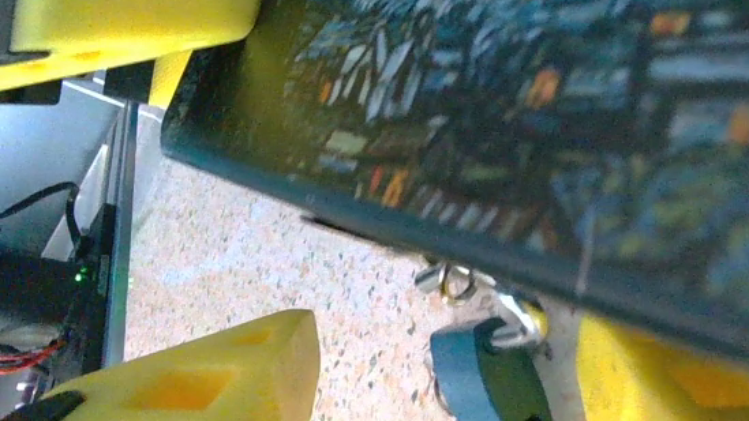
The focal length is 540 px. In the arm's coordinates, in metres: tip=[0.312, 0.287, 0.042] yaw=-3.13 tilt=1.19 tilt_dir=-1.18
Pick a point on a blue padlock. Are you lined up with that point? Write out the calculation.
Blue padlock: at (489, 384)
Where the gripper would land if it went straight down: (557, 362)
Gap right in the picture ≈ -0.006 m
Gap up in the picture ≈ -0.006 m
Picture right, in the arm's axes = (cos(yaw), sin(yaw)) = (cos(-3.13), sin(-3.13)) = (-1.000, -0.012)
Picture up, in the arm's axes = (-sin(yaw), cos(yaw)) = (0.012, -1.000)
Move = gap right * picture right + gap up * picture up = -0.006 * (-1.000, -0.012) + (-0.006) * (0.012, -1.000) = (0.006, 0.006) m
Goal = tip + move = (0.312, 0.287) + (0.006, 0.006) = (0.318, 0.293) m
Length of the move = sqrt(0.006^2 + 0.006^2) = 0.008 m
Lined up (within 0.02 m)? 0.008 < 0.02, so yes
